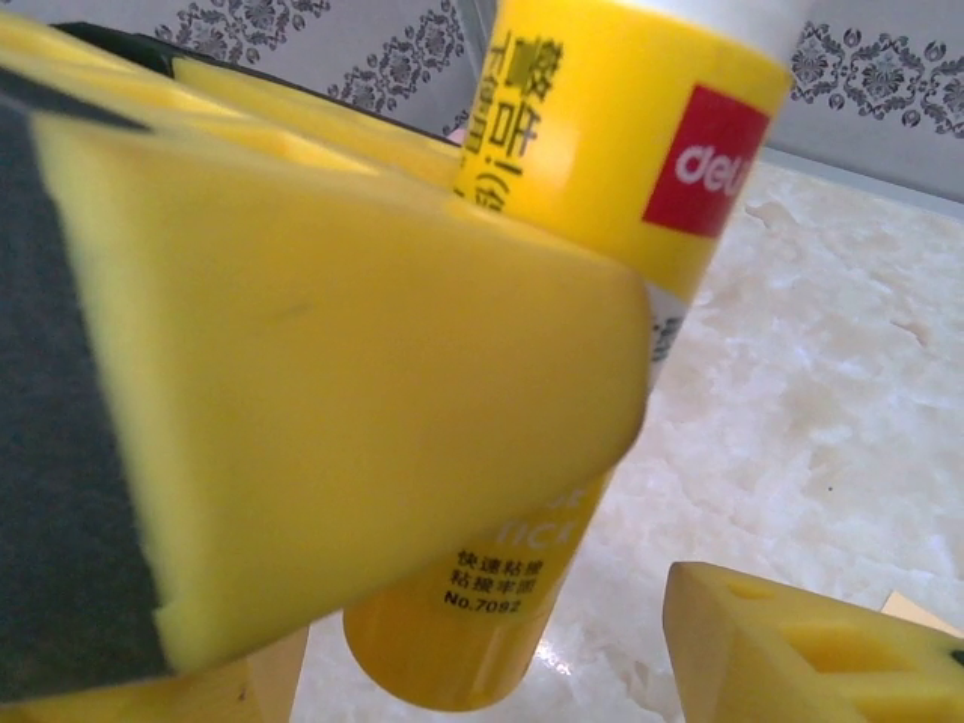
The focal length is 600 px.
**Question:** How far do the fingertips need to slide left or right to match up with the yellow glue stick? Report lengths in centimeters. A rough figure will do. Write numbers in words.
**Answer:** One centimetre right.

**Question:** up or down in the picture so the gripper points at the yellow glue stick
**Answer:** Up.

